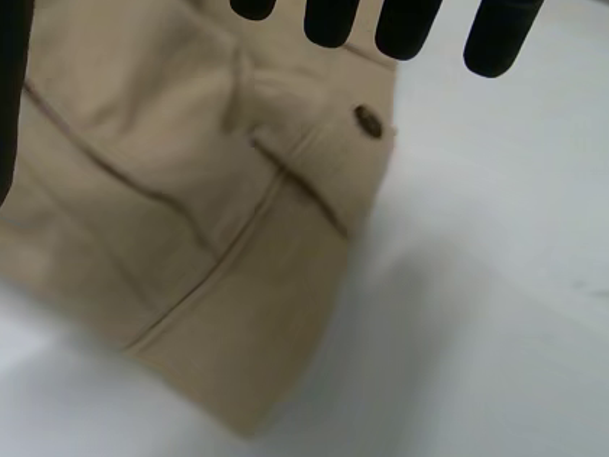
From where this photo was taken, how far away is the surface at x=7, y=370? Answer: About 6.1 inches
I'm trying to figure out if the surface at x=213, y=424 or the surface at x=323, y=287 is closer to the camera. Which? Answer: The surface at x=213, y=424
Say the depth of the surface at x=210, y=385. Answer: About 6.7 inches
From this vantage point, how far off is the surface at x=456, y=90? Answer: About 13.7 inches
